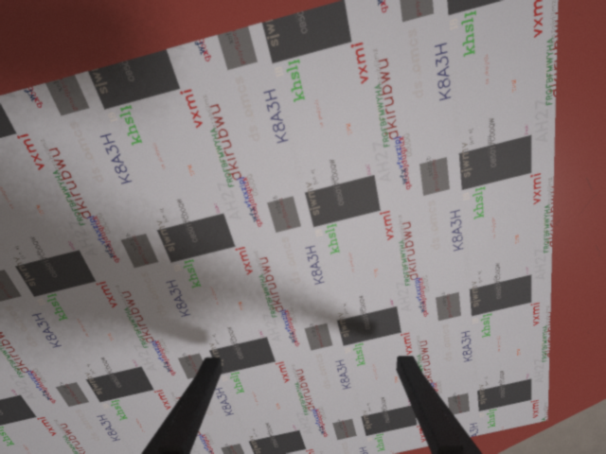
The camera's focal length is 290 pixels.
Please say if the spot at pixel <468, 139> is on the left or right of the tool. right
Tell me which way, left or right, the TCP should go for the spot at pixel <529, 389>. right
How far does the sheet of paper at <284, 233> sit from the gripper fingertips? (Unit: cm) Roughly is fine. 5
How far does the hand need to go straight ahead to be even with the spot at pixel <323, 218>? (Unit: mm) 12
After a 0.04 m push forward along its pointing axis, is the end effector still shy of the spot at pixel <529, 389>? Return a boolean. False
